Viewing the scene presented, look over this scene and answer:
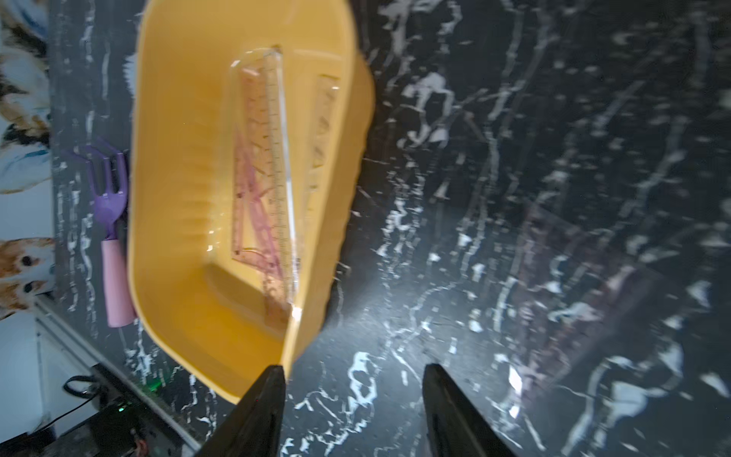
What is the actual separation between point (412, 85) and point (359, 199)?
3.14 inches

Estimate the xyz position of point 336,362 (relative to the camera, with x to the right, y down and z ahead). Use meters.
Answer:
(-0.015, 0.104, 0.216)

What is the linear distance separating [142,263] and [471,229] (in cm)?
26.4

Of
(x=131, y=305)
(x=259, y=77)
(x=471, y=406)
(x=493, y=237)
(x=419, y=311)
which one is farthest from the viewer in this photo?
(x=131, y=305)

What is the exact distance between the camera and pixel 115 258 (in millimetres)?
318

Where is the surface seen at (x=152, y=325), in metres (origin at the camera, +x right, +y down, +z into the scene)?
(-0.160, 0.069, 0.201)

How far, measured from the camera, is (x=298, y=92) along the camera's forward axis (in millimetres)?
199

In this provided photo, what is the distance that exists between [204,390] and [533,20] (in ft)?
1.38

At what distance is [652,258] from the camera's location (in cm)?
13.1

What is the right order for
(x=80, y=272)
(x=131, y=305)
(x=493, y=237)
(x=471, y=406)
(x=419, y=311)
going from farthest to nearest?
(x=80, y=272), (x=131, y=305), (x=419, y=311), (x=493, y=237), (x=471, y=406)

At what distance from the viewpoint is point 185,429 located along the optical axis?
323 mm

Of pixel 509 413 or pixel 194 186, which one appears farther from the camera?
pixel 194 186

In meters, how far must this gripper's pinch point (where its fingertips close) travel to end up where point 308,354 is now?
0.15

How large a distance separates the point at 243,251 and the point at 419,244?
6.39 inches

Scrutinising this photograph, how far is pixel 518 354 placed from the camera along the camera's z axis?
0.526 ft

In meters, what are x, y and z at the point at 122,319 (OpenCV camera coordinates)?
(-0.292, 0.103, 0.321)

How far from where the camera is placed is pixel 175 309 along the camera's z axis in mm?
222

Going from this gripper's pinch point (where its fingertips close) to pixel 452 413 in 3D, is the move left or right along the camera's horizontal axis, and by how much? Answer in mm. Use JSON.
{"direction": "right", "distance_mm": 26}

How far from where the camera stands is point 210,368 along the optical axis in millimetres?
186

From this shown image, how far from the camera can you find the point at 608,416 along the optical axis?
14.5 cm

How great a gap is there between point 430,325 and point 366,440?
0.11 metres

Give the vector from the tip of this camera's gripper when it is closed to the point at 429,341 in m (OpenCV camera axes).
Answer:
(0.053, 0.022, 0.087)

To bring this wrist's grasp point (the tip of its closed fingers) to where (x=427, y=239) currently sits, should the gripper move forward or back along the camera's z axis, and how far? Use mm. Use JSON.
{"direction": "forward", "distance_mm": 80}

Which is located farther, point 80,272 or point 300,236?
point 80,272

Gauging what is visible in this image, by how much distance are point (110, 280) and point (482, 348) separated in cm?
41.6

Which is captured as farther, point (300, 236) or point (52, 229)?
point (52, 229)

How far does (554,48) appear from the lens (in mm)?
138
